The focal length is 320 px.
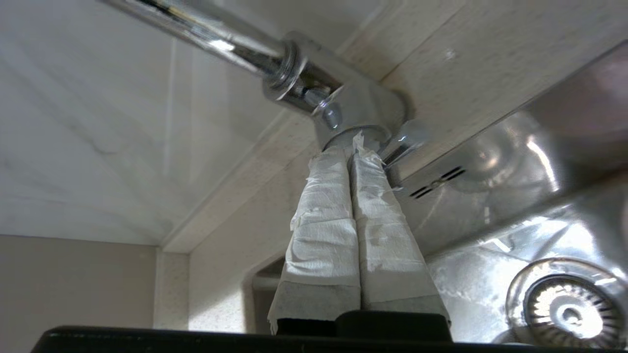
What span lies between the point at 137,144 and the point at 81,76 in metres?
0.086

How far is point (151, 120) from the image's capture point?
302 millimetres

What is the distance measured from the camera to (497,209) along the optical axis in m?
0.337

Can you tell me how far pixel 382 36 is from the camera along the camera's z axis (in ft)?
0.850

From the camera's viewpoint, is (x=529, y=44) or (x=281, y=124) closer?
(x=529, y=44)

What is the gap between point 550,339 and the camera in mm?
324

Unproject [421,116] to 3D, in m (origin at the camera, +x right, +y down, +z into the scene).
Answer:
(0.085, -0.048, 0.251)

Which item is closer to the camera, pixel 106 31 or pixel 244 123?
pixel 106 31

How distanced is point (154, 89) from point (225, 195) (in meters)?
0.172

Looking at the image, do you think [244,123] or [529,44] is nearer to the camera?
[529,44]

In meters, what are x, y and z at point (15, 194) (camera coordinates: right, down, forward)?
(-0.336, 0.019, 0.354)

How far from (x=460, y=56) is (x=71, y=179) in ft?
1.336

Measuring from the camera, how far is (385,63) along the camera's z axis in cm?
27.8

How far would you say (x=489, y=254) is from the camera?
14.88 inches

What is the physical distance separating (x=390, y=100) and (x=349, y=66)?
4.4 cm

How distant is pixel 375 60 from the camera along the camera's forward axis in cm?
27.5

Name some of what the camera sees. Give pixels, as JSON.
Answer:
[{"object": "thin lever", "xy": [407, 140]}]

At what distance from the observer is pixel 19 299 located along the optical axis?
386 mm
